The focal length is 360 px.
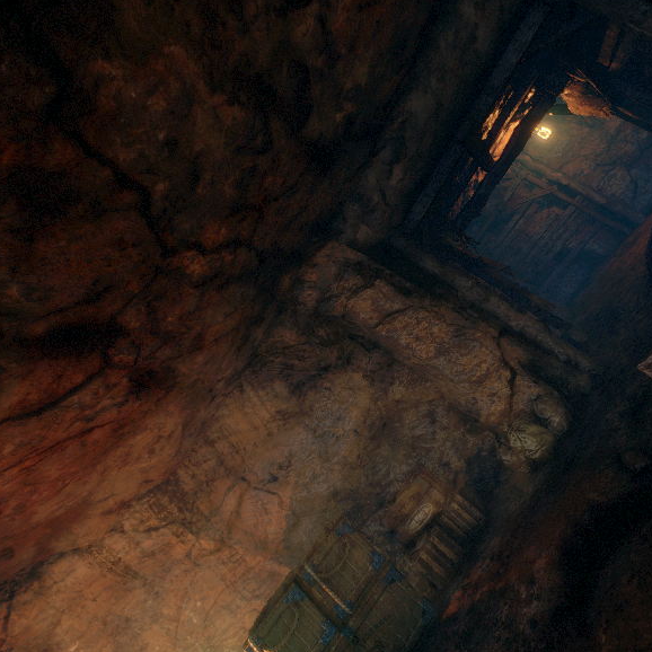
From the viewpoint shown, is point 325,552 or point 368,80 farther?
point 325,552

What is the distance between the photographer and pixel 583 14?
5.67 metres

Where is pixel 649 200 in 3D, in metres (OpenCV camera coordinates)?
(10.65, -4.12, 11.87)

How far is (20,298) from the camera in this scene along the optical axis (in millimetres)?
2889

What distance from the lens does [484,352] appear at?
6.08 metres

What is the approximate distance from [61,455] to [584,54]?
11.1 metres

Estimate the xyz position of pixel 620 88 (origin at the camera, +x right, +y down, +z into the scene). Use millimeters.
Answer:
(5605, -4493, 6928)

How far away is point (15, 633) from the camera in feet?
18.0

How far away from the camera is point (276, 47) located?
11.2 feet

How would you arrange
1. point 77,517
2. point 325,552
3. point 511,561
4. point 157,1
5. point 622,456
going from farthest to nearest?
point 77,517 → point 325,552 → point 511,561 → point 622,456 → point 157,1

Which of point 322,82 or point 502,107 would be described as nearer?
point 322,82

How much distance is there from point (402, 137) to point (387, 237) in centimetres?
175

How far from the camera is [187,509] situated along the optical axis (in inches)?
293

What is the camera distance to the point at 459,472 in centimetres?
717

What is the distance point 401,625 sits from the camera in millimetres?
4799

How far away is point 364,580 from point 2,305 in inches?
212

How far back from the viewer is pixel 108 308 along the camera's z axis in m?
3.63

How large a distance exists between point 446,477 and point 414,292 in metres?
3.84

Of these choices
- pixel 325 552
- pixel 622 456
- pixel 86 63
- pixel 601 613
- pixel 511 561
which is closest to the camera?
pixel 86 63

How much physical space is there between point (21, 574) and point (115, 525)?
1.38 m

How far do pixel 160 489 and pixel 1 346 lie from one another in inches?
203

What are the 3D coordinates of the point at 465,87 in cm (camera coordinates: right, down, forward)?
(224, -382, 590)

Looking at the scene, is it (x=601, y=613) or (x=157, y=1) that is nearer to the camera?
(x=157, y=1)
